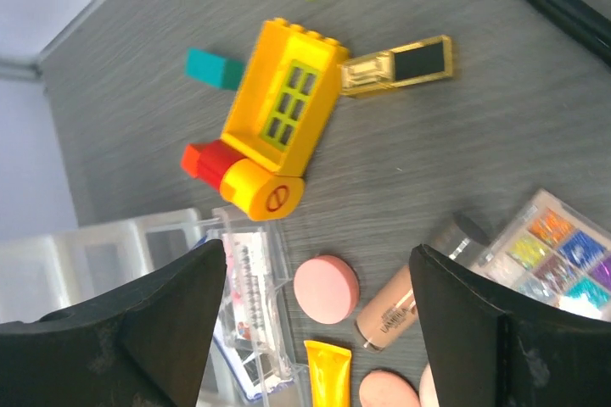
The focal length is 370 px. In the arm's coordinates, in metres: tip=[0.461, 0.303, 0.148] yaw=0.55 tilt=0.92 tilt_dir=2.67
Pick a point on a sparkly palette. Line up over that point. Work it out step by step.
Sparkly palette: at (554, 258)
Spot straight below the gripper: (425, 213)
Gap right in the picture ≈ 0.080 m
Gap up in the picture ≈ -0.019 m
Picture right, in the arm's axes = (cos(yaw), sin(yaw)) = (cos(0.55), sin(0.55)) = (0.853, 0.523)
Picture up, in the arm's axes = (-sin(yaw), cos(yaw)) = (-0.523, 0.853)
Move = gap right * picture right + gap up * picture up = 0.080 * (0.853, 0.523) + (-0.019) * (-0.523, 0.853) = (0.078, 0.026) m
Goal = tip + move = (0.461, 0.303) + (0.078, 0.026) = (0.539, 0.329) m
Length of the move = sqrt(0.078^2 + 0.026^2) = 0.082 m
Lined up already (within 0.02 m)? 0.082 >= 0.02, so no
